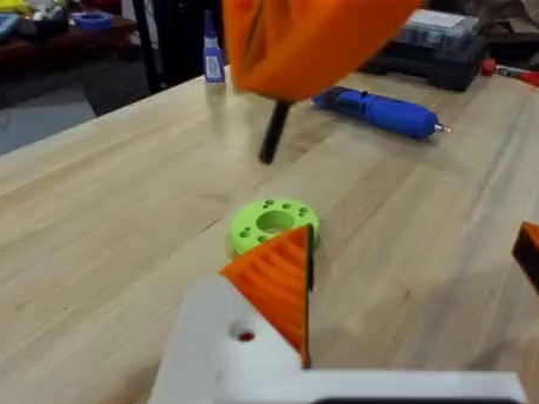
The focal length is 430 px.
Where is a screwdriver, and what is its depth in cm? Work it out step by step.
Position in the image: (380, 113)
Edge pixels: (374, 126), (382, 97)
Size in pixels = sqrt((382 - 374)**2 + (126 - 97)**2) = 30 px
Physical size ~ 4.4 cm
Depth = focal length * physical size / size in pixels = 430 * 4.4 / 30 = 63.1 cm
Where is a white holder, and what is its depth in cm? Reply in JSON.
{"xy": [226, 346], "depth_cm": 13.2}
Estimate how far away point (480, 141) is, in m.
0.63
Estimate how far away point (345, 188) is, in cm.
51.8
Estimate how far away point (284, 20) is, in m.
0.10
